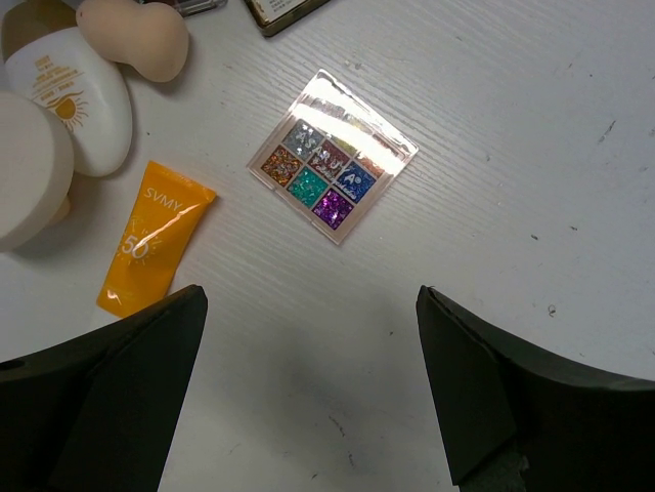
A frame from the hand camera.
the square glitter palette depth value: 23.0 cm
TCP approach distance the white egg-shaped bottle @ (55, 71): 13.2 cm
the square glitter palette sideways distance from gripper: right: 0.9 cm
the white egg-shaped bottle @ (55, 71) side-to-side offset from the jaws: left: 14.4 cm
